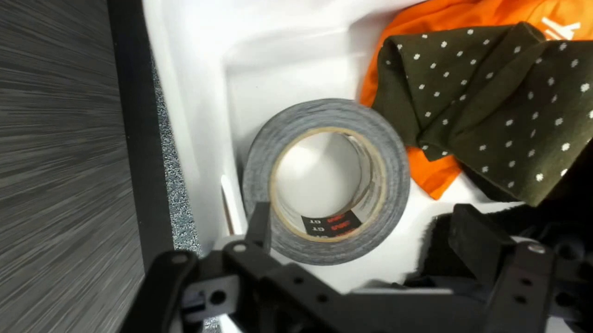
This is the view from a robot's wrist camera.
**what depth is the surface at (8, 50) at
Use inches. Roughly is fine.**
13 in

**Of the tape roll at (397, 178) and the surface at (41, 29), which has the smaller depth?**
the tape roll at (397, 178)

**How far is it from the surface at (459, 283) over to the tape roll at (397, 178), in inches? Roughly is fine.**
5 in

